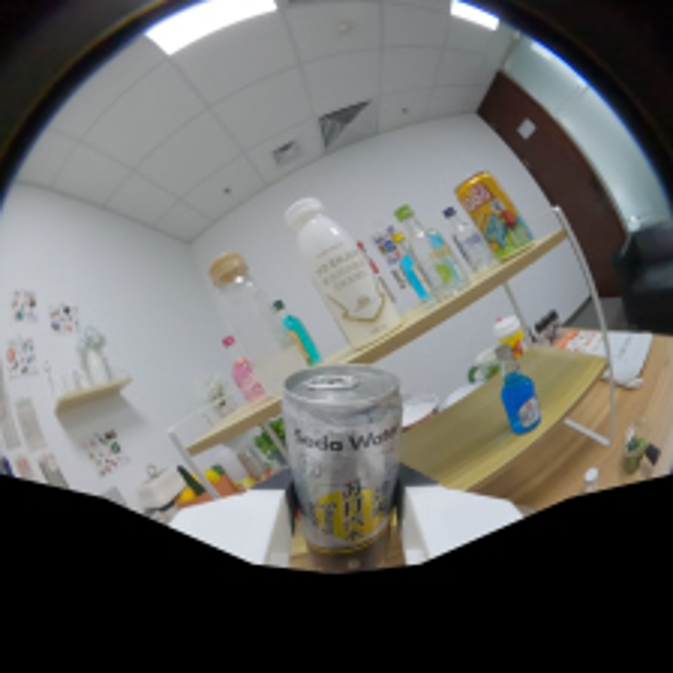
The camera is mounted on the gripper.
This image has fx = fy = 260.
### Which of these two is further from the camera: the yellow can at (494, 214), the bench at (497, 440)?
the bench

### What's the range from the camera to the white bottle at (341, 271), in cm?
about 21.3cm

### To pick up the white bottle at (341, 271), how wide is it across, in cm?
about 4.9cm

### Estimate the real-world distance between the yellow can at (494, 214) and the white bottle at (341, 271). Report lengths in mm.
about 166mm

